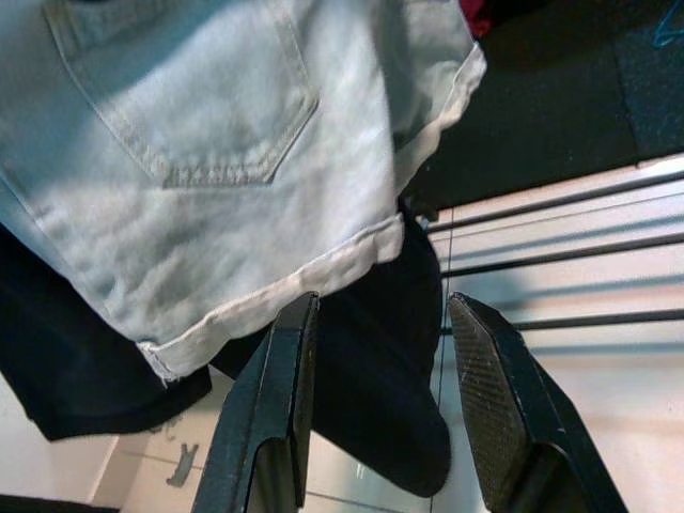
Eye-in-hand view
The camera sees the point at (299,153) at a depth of 24 cm.
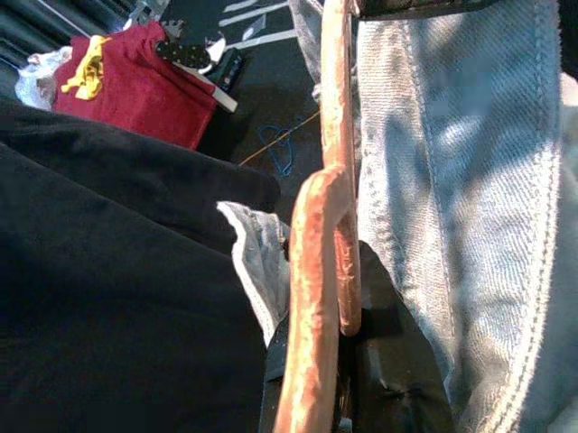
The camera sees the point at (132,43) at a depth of 114 cm.
